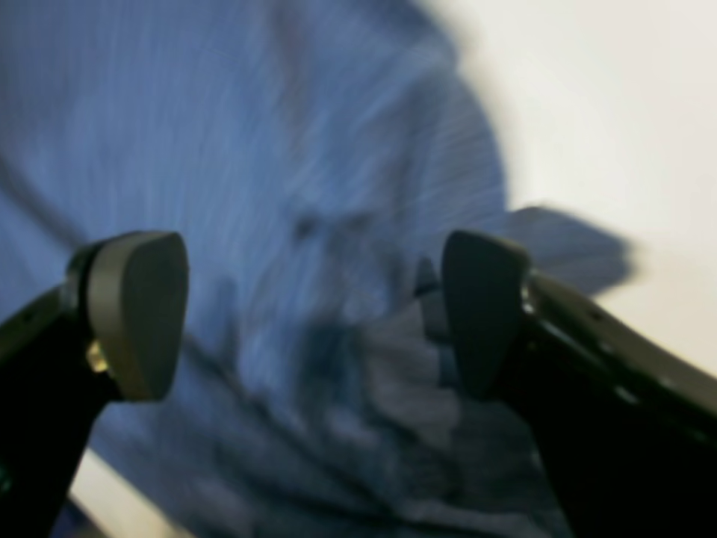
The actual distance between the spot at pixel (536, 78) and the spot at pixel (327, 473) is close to 20.8 cm.
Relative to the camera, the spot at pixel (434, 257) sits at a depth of 19.5 cm.
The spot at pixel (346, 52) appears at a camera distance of 19.5 cm.
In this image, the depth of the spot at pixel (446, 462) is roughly 19.1 cm.
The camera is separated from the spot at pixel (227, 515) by 20.6 cm.
